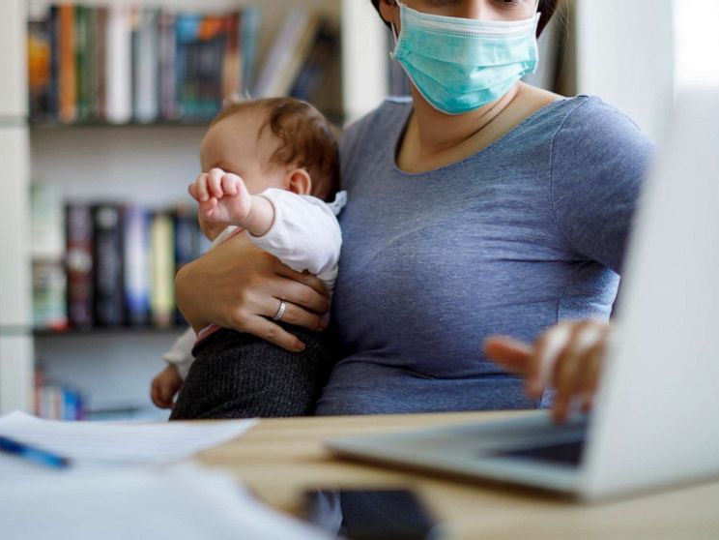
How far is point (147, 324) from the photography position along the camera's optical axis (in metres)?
2.75

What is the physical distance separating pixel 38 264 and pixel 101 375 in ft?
1.45

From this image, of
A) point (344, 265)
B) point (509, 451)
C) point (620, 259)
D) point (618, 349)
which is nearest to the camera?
point (618, 349)

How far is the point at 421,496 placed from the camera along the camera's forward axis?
20.6 inches

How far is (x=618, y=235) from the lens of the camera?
1025 millimetres

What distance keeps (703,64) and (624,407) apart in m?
2.40

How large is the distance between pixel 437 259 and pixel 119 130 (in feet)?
6.68

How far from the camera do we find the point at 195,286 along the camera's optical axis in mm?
1376

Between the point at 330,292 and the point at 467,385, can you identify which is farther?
the point at 330,292

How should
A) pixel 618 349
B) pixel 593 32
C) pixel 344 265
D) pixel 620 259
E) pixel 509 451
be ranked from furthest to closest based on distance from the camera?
1. pixel 593 32
2. pixel 344 265
3. pixel 620 259
4. pixel 509 451
5. pixel 618 349

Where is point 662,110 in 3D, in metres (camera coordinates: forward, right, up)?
(2.47, 0.78, 0.41)

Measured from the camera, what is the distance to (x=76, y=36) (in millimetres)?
2714

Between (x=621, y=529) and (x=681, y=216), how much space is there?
155mm

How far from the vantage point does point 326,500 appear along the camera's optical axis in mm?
887

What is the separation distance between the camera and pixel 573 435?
65 cm

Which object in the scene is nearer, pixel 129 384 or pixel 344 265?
pixel 344 265

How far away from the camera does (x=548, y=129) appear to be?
115 centimetres

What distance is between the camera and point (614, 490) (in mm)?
499

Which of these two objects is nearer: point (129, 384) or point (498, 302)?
point (498, 302)

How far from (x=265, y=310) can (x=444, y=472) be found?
749mm

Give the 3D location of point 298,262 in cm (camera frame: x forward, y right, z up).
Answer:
(126, -8, 1)

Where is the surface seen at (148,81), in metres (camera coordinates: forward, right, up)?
(2.75, -0.60, 0.54)

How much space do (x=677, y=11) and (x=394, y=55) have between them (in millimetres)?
1567
